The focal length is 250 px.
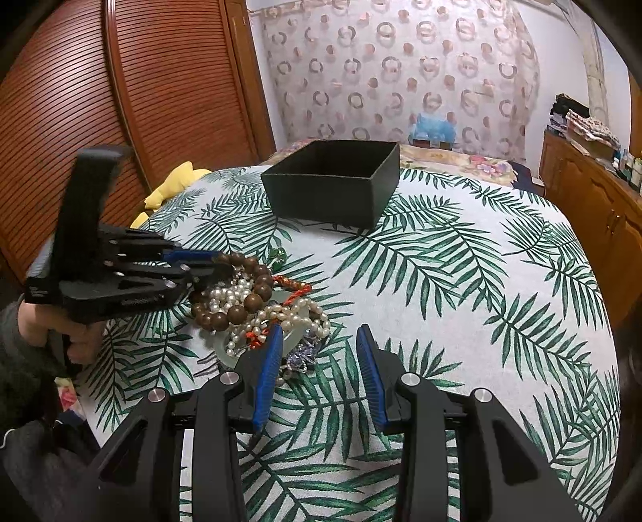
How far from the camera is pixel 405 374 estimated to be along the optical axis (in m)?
0.079

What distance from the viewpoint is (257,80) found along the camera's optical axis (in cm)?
173.5

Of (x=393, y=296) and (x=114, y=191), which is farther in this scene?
(x=114, y=191)

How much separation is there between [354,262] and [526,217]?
23.4 cm

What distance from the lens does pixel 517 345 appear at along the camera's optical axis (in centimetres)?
12.7

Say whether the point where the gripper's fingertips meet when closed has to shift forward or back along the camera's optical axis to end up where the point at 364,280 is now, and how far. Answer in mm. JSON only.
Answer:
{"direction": "forward", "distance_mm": 68}

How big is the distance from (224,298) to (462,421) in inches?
6.78

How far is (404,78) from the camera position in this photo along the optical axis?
1.425 m

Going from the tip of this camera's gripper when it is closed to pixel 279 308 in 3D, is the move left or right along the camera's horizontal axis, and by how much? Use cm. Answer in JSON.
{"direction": "left", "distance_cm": 2.7}

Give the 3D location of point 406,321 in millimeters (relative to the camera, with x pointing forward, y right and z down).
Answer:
(163, 61, 35)

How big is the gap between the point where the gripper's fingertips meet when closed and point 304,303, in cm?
3.5

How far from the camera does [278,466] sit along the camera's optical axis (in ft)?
0.347

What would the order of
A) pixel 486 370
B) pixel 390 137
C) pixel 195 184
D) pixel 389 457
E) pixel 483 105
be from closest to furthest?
pixel 389 457 → pixel 486 370 → pixel 195 184 → pixel 483 105 → pixel 390 137

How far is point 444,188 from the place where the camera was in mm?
290

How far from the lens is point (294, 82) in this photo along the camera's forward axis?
176.0 cm

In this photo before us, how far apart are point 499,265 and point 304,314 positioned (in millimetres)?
177

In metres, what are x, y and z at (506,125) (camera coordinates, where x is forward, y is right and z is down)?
(1.248, 1.456, -1.126)

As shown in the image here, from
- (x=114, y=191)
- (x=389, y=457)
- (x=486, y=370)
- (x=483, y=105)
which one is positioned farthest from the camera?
(x=483, y=105)

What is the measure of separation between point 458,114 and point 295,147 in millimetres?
1327

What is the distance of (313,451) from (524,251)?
0.252 metres

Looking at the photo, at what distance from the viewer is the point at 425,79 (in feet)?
4.467

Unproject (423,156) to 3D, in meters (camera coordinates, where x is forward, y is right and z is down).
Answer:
(1.125, 0.547, -0.602)

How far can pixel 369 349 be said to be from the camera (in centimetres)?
10.1

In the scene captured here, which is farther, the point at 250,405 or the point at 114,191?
the point at 114,191

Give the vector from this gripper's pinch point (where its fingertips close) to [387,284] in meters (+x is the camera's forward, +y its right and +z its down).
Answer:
(0.061, 0.053, -0.026)

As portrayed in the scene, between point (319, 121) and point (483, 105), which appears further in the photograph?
point (319, 121)
